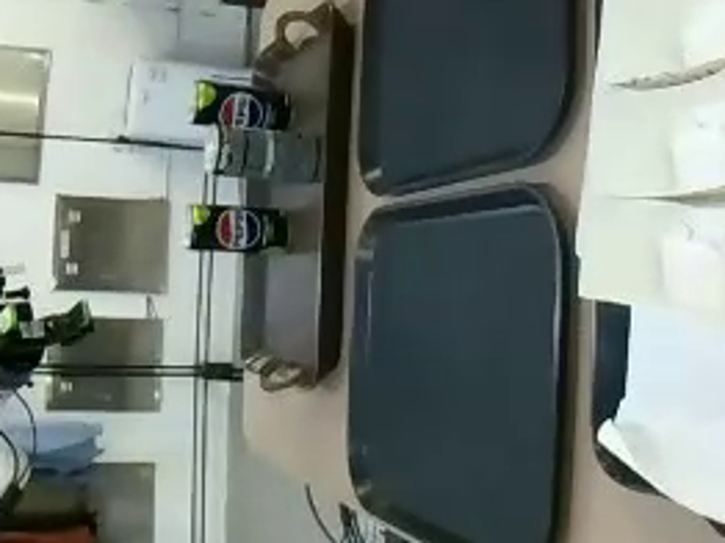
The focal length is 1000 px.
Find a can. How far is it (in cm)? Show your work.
Pixel: (244, 231)
Edge pixels: (189, 229), (286, 229)
Size in pixels = 286 - 189 = 97 px
Real size ≈ 10.8 cm
Distance from the camera = focal length · real size / size in pixels = 1000 · 10.8 / 97 = 111.3 cm
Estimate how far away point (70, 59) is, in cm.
397.0
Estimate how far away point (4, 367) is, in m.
1.152
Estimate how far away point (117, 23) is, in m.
4.038
